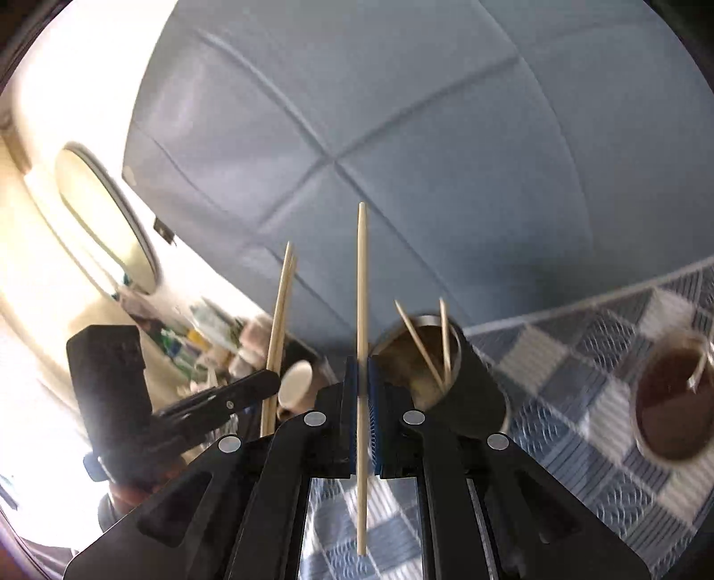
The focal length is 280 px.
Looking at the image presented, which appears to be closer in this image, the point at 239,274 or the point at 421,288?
the point at 421,288

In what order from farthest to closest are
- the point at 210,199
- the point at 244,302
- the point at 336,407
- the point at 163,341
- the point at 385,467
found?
the point at 163,341 → the point at 244,302 → the point at 210,199 → the point at 336,407 → the point at 385,467

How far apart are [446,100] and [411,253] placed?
0.602 ft

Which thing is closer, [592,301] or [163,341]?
[592,301]

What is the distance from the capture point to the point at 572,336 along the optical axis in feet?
0.894

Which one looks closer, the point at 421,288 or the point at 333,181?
the point at 333,181

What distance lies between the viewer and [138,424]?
147 mm

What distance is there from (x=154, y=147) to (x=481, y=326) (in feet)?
1.940

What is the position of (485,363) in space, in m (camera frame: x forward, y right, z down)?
(0.349, 0.182, 0.094)

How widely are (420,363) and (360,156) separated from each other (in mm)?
221

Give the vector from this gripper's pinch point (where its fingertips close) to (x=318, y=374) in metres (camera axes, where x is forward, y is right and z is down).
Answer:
(0.386, -0.075, 0.114)

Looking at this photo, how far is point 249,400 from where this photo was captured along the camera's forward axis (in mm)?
179

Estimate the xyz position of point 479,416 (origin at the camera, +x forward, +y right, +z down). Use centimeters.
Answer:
(22.4, 11.6, 11.4)

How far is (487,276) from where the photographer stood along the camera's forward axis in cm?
30.8

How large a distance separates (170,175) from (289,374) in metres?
0.447

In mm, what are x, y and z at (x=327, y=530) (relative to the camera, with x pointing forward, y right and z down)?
(303, -45, 356)

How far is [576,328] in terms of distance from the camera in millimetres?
273

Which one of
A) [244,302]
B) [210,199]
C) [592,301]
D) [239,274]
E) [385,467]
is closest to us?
[385,467]

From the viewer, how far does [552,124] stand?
0.150 m

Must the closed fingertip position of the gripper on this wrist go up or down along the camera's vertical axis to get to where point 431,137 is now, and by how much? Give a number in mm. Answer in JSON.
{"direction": "up", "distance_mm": 177}

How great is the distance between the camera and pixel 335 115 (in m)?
0.215

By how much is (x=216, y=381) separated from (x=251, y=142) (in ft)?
2.077

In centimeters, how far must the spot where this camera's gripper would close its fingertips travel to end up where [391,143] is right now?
20.3

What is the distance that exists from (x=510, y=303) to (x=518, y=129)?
0.231 meters

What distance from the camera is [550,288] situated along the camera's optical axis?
0.284m

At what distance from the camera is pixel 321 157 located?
25.5 centimetres

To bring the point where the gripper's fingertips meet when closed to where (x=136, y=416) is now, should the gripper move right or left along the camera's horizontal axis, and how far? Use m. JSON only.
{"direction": "left", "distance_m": 0.179}
